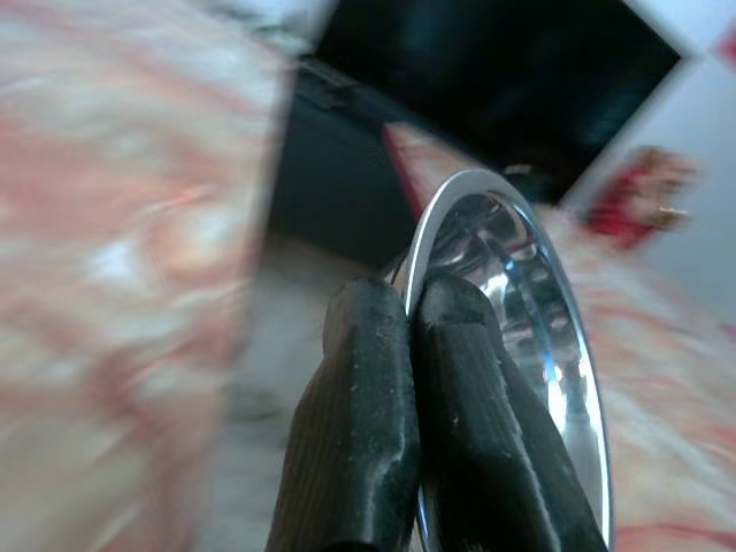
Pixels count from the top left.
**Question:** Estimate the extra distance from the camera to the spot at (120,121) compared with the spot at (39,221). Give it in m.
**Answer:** 0.107 m

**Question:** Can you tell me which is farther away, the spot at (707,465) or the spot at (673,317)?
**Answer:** the spot at (673,317)

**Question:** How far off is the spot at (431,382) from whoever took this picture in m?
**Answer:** 0.067 m

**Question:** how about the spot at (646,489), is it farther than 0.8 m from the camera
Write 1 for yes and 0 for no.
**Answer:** 0

